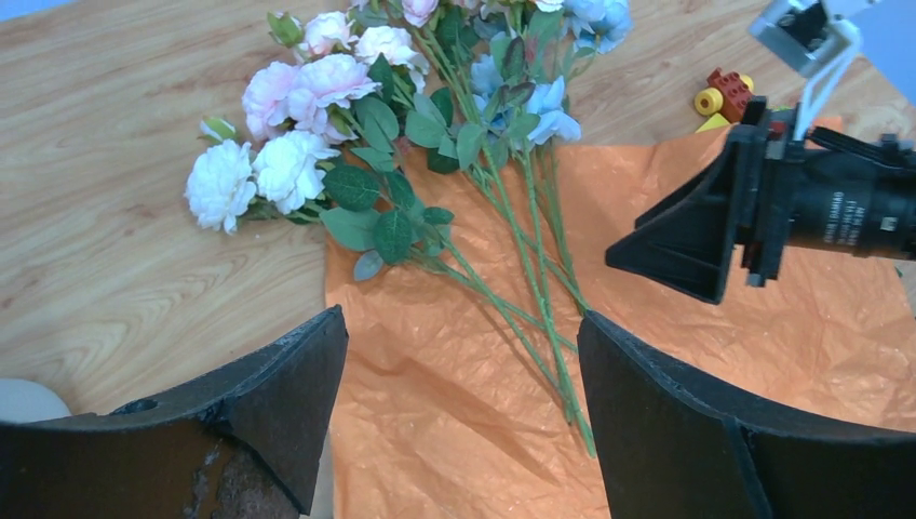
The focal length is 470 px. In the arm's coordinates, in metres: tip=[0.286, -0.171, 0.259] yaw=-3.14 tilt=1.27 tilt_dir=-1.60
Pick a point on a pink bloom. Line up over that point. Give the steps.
Pink bloom: at (265, 94)
Spot straight below the gripper: (428, 394)
Error right in the image ≈ -0.147 m
Error up in the image ≈ 0.233 m
Image right, in the arm's axes = (cos(yaw), sin(yaw)) = (cos(-3.14), sin(-3.14)) = (-1.000, -0.002)
Image up, in the arm's axes = (-sin(yaw), cos(yaw)) = (0.002, -1.000)
Move = error right × image right + error up × image up = -0.147 × (-1.000, -0.002) + 0.233 × (0.002, -1.000) = (0.147, -0.233) m
New position = tip + move = (0.286, -0.171) + (0.147, -0.233) = (0.433, -0.404) m
Distance to move = √(0.147² + (-0.233)²) = 0.275 m
Lined up already (within 0.02 m)? 0.275 ≥ 0.02, so no
